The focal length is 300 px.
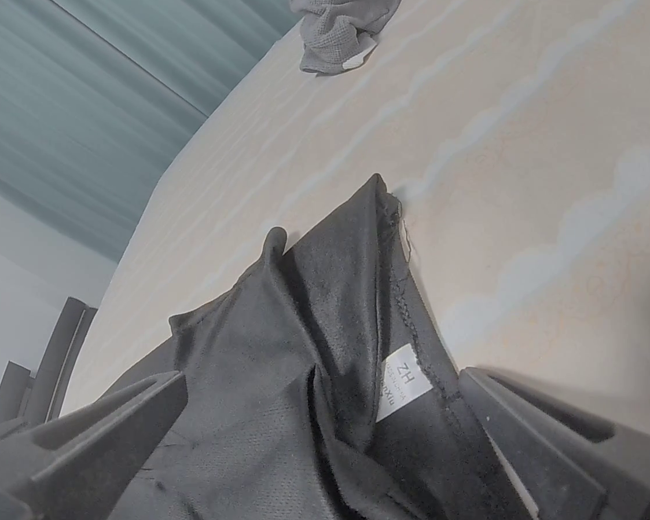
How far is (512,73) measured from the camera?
5.06 inches

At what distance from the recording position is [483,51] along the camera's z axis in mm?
151

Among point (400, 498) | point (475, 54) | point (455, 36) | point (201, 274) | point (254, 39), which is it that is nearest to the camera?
point (400, 498)

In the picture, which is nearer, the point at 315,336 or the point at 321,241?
the point at 315,336

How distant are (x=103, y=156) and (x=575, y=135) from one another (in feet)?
6.962

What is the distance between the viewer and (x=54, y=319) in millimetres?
1882

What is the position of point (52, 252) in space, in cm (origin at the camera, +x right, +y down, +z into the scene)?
(-213.8, -0.4, 184.3)

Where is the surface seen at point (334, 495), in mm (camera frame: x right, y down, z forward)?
(4, 78, 87)

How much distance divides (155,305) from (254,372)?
28.6cm

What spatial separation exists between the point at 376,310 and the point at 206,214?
331mm

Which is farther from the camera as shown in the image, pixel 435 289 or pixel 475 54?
pixel 475 54

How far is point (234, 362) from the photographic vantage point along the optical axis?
16.8 centimetres

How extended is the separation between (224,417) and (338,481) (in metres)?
0.095

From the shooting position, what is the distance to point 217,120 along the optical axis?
86.4cm

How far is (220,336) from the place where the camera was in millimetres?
187

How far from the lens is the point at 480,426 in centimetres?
8.4

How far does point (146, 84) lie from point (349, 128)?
162.0 cm

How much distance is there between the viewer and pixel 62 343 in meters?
1.665

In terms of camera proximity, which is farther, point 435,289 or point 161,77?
point 161,77

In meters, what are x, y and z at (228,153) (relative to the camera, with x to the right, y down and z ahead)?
(-0.164, -0.179, 0.477)

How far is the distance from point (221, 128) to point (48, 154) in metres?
1.687

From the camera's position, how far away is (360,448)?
0.097 metres

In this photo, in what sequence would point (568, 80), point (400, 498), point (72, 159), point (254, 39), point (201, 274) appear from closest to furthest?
point (400, 498) → point (568, 80) → point (201, 274) → point (254, 39) → point (72, 159)
